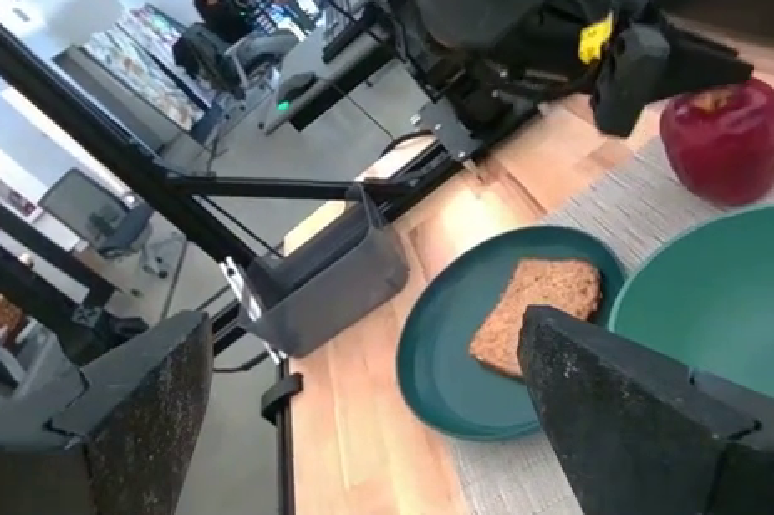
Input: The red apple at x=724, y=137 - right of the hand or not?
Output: yes
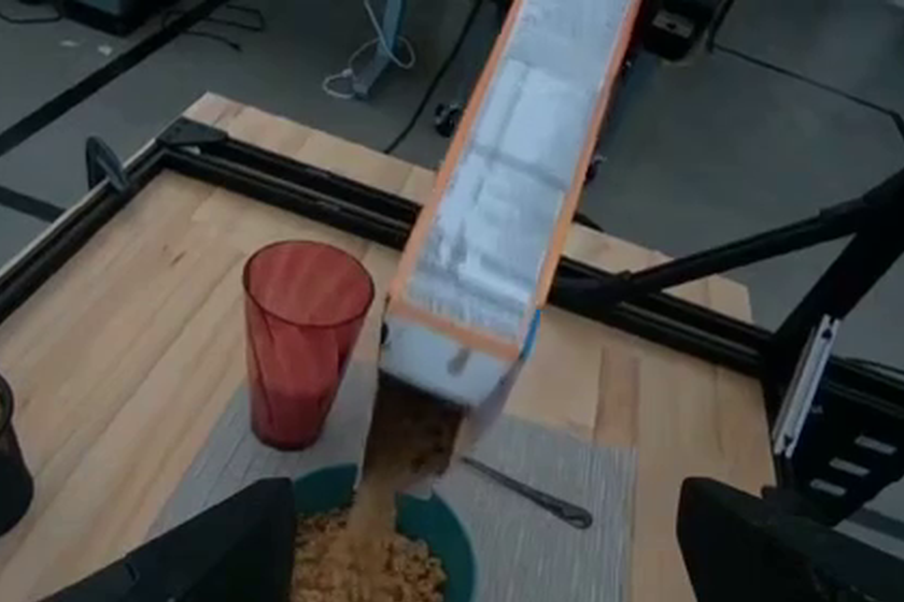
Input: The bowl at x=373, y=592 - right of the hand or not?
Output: no
